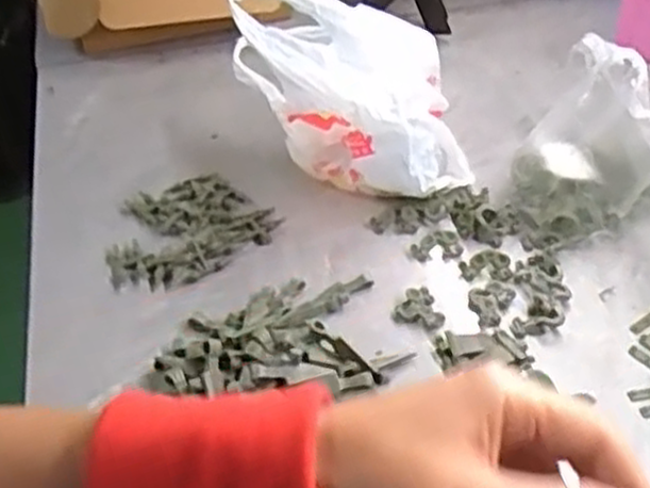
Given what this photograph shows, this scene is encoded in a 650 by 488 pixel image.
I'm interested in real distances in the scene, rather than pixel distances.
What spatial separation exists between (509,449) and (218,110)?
0.611 metres

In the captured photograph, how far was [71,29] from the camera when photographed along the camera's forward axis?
3.113 ft

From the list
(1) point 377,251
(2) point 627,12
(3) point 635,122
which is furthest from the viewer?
(2) point 627,12

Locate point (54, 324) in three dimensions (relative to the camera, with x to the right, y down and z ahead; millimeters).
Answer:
(-203, 59, 640)

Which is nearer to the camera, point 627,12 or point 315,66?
point 315,66

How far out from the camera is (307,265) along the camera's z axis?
2.159ft

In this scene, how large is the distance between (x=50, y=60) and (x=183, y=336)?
0.528 m

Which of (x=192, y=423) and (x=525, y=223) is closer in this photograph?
(x=192, y=423)

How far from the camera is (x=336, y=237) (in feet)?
2.273

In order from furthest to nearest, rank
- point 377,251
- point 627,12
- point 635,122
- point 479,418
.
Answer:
1. point 627,12
2. point 377,251
3. point 635,122
4. point 479,418

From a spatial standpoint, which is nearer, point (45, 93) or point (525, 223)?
point (525, 223)

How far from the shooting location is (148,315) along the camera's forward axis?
0.631 m

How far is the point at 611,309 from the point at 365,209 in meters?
0.224

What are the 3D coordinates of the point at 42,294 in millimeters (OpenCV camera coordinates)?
(-222, 38, 667)

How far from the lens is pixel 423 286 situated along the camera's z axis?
61.8 centimetres

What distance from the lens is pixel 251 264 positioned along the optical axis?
0.662 metres

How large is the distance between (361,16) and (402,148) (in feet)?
0.429

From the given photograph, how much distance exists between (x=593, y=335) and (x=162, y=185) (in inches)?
15.54

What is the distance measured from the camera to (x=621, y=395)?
540 mm

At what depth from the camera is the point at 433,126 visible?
2.316 ft

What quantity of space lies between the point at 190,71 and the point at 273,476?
717 mm

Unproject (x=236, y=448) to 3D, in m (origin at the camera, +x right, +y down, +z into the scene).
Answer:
(-0.032, 0.075, 0.313)

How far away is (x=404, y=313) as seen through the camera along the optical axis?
611 millimetres
